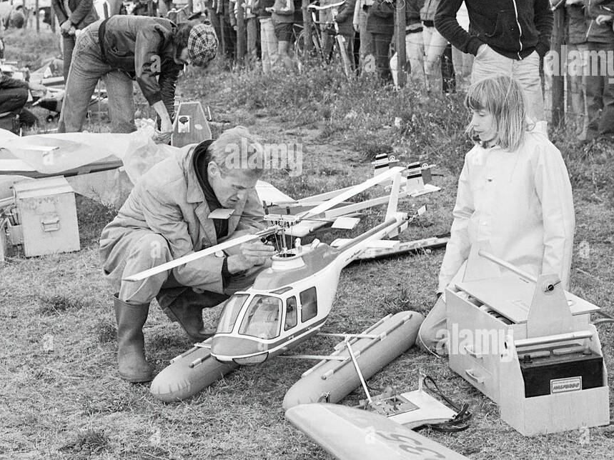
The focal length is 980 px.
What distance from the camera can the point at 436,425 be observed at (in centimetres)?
427

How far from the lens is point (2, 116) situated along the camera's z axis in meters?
11.1

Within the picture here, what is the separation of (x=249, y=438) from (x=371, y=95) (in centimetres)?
732

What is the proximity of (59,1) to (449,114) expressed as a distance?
5.92 metres

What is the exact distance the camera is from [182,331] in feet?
18.0

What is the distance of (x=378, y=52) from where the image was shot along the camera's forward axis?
11.8 meters

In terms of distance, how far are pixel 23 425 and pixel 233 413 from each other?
0.94 meters

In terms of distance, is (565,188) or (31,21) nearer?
(565,188)

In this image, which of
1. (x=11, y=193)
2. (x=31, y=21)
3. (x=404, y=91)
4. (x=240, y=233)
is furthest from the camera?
(x=31, y=21)

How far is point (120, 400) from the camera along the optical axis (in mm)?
4631

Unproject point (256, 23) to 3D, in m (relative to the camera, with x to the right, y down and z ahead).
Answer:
(-0.79, -3.21, 15.15)

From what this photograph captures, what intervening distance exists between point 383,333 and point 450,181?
139 inches

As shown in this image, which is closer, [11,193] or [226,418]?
[226,418]

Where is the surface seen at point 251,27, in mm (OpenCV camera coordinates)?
(-854, -3149, 15129)

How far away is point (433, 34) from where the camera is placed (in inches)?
421

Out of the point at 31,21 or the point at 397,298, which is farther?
the point at 31,21

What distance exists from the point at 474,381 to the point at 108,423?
168 centimetres

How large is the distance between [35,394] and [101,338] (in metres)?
0.72

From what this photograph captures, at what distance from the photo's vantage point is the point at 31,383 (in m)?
4.82

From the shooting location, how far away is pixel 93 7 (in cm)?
1244

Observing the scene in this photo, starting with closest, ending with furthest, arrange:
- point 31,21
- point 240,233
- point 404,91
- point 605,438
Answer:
point 605,438 → point 240,233 → point 404,91 → point 31,21

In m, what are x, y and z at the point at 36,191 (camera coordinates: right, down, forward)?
(-1.96, -0.28, 7.04)

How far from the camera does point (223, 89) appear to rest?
14.2 meters
